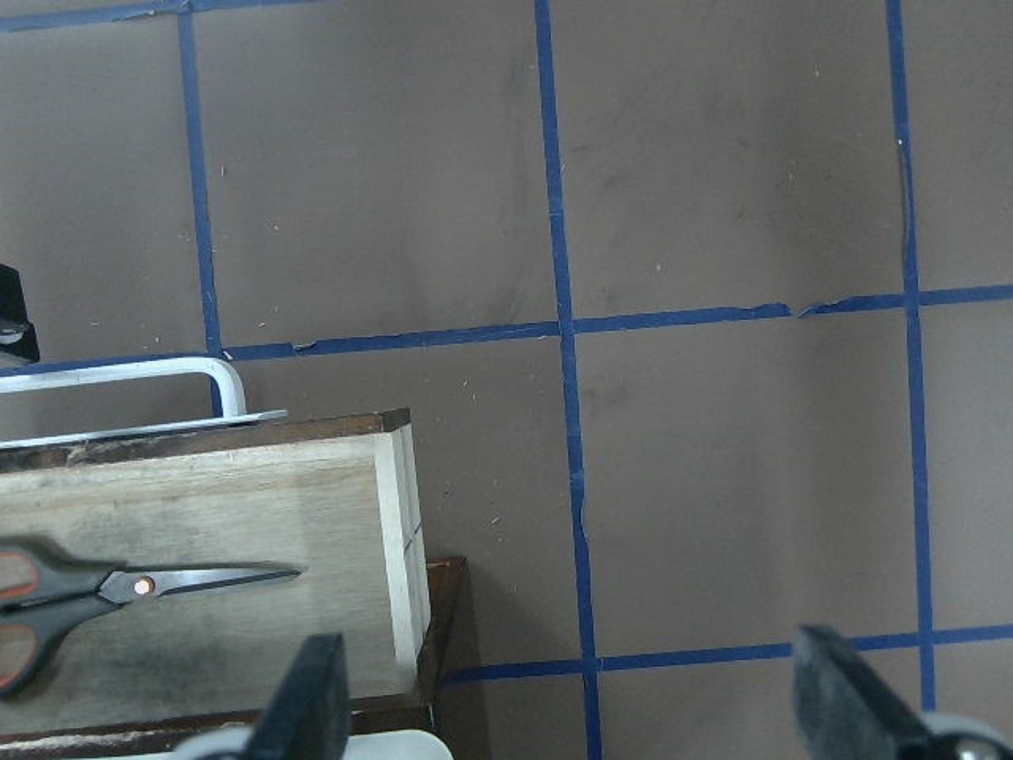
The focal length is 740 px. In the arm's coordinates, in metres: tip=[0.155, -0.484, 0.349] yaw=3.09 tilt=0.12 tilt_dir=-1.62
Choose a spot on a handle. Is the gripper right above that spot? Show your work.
Handle: pixel (184, 364)
Where the gripper would land: (532, 470)
Gap right in the image ≈ -0.236 m
Gap up in the image ≈ 0.079 m
Image right, in the arm's axes = (cos(yaw), sin(yaw)) = (cos(3.09), sin(3.09)) = (-0.999, 0.052)
Image up, in the arm's axes = (-sin(yaw), cos(yaw)) = (-0.052, -0.999)
Move = gap right * image right + gap up * image up = -0.236 * (-0.999, 0.052) + 0.079 * (-0.052, -0.999) = (0.232, -0.091) m
New position = tip + move = (0.155, -0.484) + (0.232, -0.091) = (0.387, -0.575) m
Length of the move = sqrt(0.232^2 + (-0.091)^2) = 0.249 m
Lined up (within 0.02 m)? 0.249 >= 0.02, so no
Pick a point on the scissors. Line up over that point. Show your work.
Scissors: pixel (51, 592)
Where the gripper would land: (532, 470)
Gap right in the image ≈ -0.234 m
Gap up in the image ≈ -0.035 m
Image right, in the arm's axes = (cos(yaw), sin(yaw)) = (cos(3.09), sin(3.09)) = (-0.999, 0.052)
Image up, in the arm's axes = (-sin(yaw), cos(yaw)) = (-0.052, -0.999)
Move = gap right * image right + gap up * image up = -0.234 * (-0.999, 0.052) + (-0.035) * (-0.052, -0.999) = (0.236, 0.023) m
New position = tip + move = (0.155, -0.484) + (0.236, 0.023) = (0.391, -0.461) m
Length of the move = sqrt(0.236^2 + 0.023^2) = 0.237 m
Lined up already (within 0.02 m)? 0.237 >= 0.02, so no
